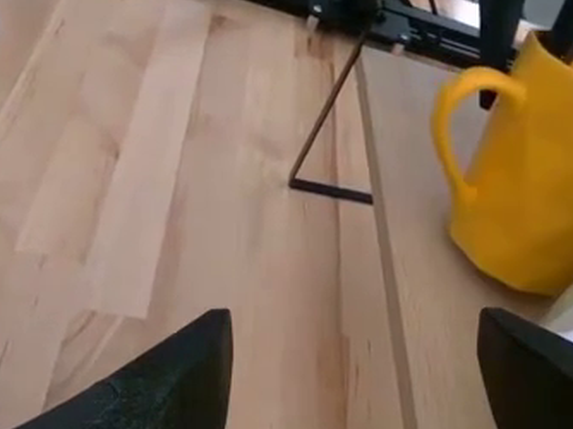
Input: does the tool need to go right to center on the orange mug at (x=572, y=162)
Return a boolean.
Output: true
